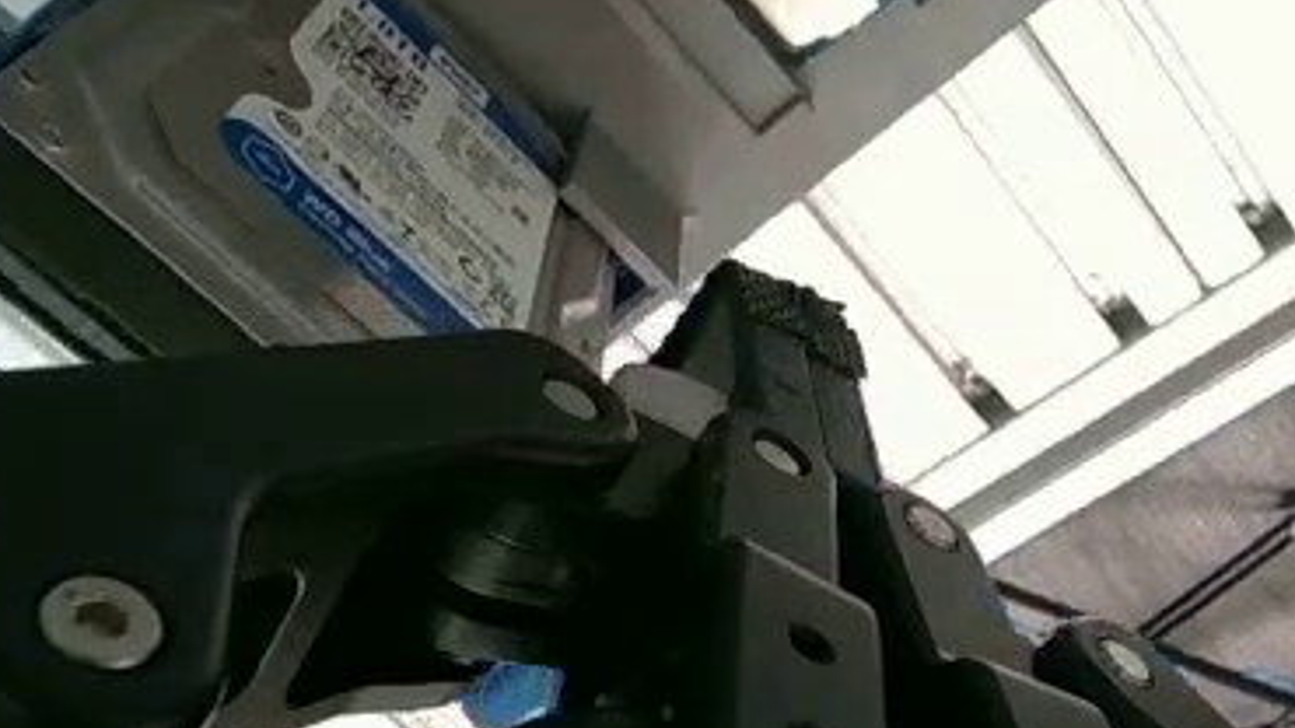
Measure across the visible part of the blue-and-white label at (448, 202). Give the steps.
True size ~ 5.5 cm
Edges: (299, 69), (537, 281)
Size in the image = sqrt((537 - 299)**2 + (281 - 69)**2) = 319 px
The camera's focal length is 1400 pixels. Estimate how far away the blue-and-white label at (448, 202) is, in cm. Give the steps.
Depth = focal length * true size / size in the image = 1400 * 5.5 / 319 = 24.1 cm
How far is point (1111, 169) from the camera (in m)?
0.33
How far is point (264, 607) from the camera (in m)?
0.10
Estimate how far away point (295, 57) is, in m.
0.23
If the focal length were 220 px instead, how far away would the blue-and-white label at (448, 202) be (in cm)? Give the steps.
Depth = focal length * true size / size in the image = 220 * 5.5 / 319 = 3.8 cm
